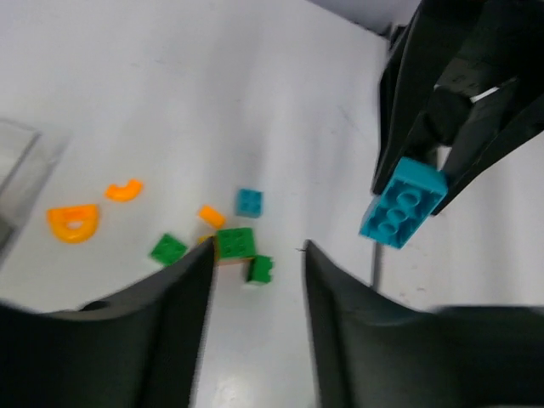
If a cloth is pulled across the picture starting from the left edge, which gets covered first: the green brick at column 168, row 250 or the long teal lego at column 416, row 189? the green brick
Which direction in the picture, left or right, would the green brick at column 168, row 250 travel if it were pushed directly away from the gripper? left
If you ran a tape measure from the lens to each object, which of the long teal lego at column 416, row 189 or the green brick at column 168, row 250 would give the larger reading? the green brick
